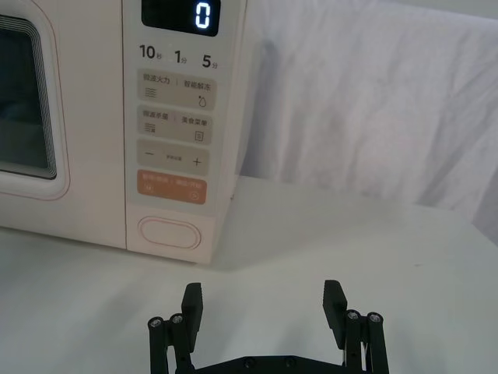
So how long's the button?
A. 3.3 cm B. 16.1 cm C. 9.5 cm D. 5.6 cm
D
